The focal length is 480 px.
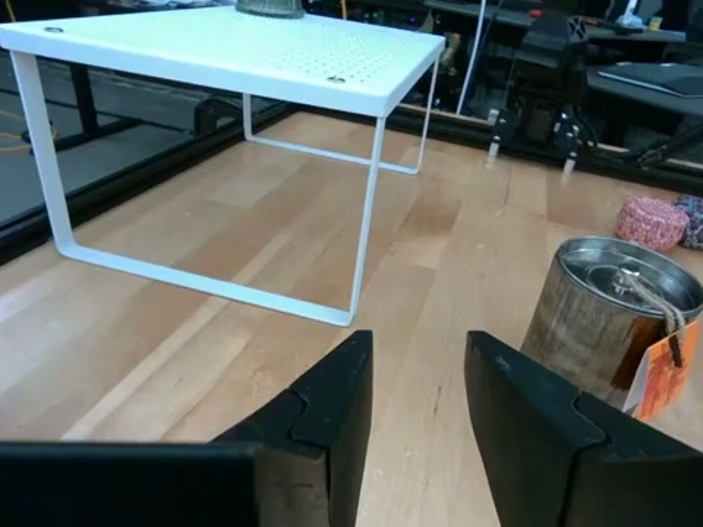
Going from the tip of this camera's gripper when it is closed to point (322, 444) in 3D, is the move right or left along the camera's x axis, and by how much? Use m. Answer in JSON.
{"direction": "left", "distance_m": 0.019}

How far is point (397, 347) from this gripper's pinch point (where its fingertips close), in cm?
21.0

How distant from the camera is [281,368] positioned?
28.9 cm

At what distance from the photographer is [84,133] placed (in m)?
2.58

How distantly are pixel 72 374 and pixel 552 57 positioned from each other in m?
0.62

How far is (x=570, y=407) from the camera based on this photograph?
0.07 m

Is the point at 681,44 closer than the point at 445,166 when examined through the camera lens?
No

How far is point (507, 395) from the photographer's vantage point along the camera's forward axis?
78 mm

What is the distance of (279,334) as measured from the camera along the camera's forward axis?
1.033 ft

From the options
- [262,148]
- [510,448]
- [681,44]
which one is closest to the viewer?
[510,448]

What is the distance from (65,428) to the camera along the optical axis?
241 millimetres

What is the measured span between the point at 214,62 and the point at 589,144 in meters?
0.59

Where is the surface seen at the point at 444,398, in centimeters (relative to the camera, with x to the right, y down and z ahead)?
(5.6, 8.1, 28.1)

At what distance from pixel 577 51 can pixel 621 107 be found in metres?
0.51

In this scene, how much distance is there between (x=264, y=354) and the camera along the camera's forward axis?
29.8 centimetres

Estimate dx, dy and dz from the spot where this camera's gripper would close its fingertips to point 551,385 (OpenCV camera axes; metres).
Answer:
(0.017, 0.000, -0.034)

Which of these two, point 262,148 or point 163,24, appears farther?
point 262,148

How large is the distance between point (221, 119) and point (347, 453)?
62.3cm

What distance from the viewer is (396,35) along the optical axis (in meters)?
0.46

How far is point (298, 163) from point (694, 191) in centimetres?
55.2

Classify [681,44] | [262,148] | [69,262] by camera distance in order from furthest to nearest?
[681,44] > [262,148] > [69,262]

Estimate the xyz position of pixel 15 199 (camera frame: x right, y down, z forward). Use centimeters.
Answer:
(-145.5, -27.6, 210.9)

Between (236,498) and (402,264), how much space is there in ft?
1.22

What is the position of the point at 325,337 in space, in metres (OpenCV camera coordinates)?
(-0.017, 0.049, 0.317)

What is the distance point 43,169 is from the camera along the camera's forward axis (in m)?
0.33

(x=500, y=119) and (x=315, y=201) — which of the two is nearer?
(x=315, y=201)

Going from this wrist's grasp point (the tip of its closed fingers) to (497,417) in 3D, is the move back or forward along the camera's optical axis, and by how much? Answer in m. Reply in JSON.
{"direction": "back", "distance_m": 0.026}
